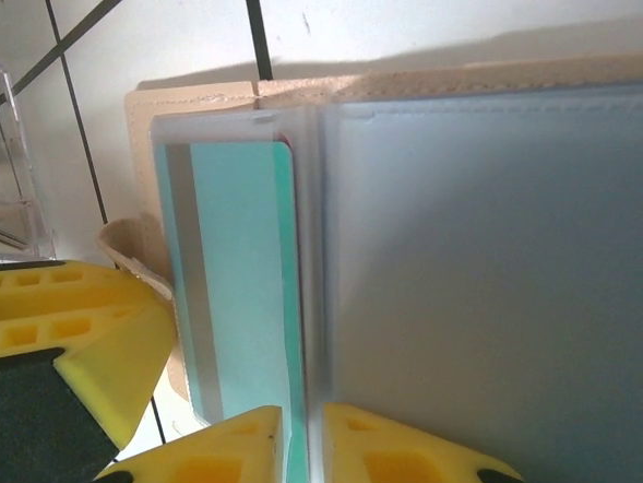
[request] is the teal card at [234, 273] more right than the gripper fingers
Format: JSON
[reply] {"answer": false}
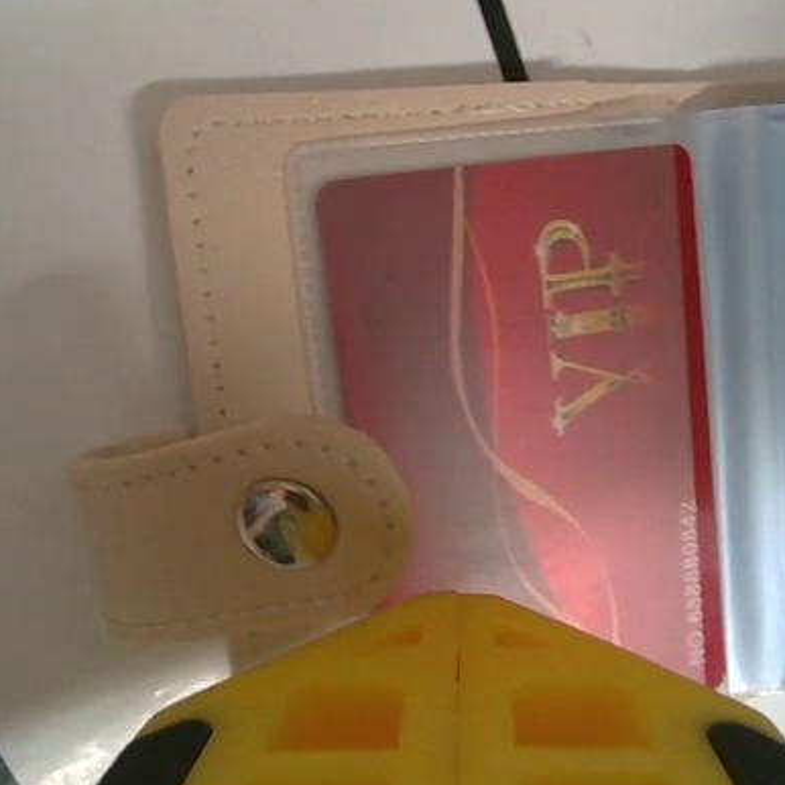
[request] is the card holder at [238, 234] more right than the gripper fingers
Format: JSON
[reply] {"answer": false}
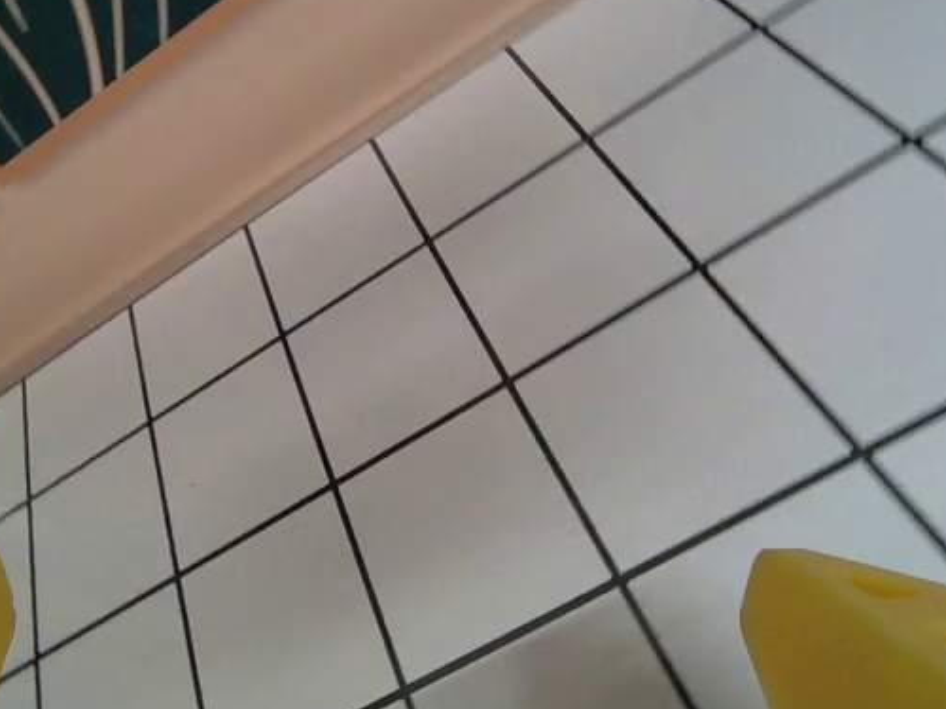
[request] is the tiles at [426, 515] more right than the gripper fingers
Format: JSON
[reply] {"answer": true}
